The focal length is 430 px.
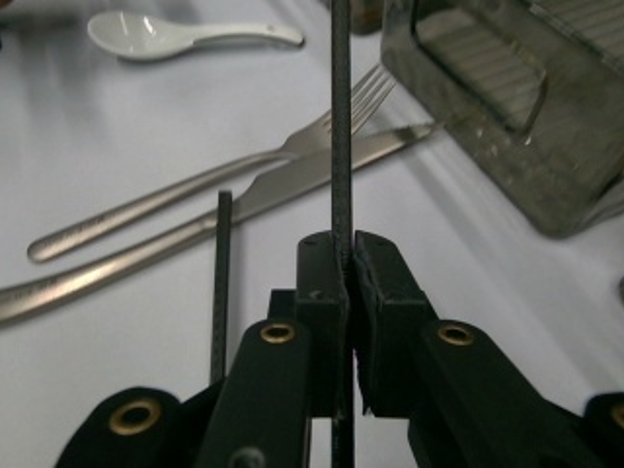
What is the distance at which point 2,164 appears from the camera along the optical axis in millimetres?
231

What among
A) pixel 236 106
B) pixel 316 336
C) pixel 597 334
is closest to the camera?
pixel 316 336

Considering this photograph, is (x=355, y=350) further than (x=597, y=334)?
No

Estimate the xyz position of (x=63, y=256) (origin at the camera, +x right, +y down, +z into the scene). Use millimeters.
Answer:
(-115, 10, 192)

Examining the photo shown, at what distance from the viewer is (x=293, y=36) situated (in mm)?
267

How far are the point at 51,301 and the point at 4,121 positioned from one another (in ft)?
0.48

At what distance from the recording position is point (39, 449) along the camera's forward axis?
147 mm

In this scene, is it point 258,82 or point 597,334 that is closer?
point 597,334

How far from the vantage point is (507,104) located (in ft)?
0.56

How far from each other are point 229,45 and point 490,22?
176mm

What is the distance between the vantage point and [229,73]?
26.2cm

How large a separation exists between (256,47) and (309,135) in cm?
9.5

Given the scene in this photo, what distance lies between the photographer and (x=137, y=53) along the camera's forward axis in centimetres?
26.0

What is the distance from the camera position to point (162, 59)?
0.28m

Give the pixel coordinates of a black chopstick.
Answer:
(340, 117)

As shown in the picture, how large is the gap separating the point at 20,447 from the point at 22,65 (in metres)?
0.26

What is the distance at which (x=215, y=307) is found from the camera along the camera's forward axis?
0.17 meters

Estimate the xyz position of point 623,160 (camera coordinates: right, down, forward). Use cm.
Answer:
(10.2, -2.4, 14.0)
